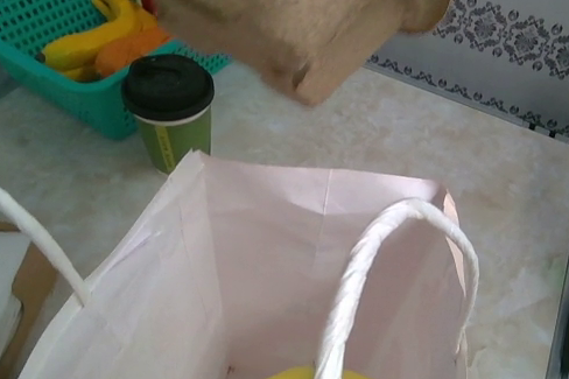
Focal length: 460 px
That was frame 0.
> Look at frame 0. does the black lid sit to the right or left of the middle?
left
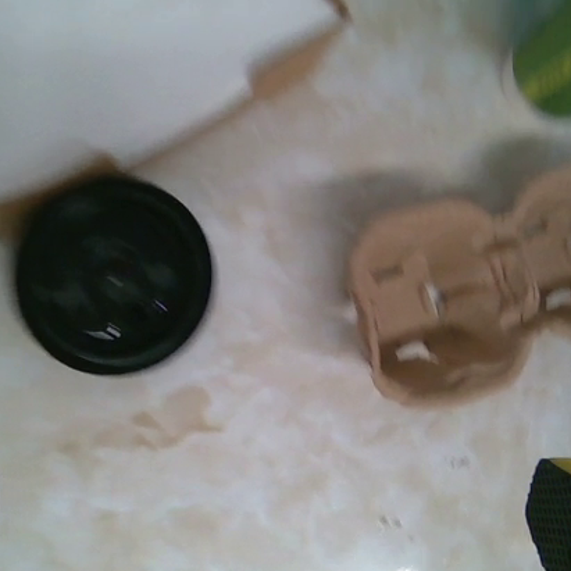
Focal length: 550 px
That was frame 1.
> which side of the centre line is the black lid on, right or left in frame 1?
left
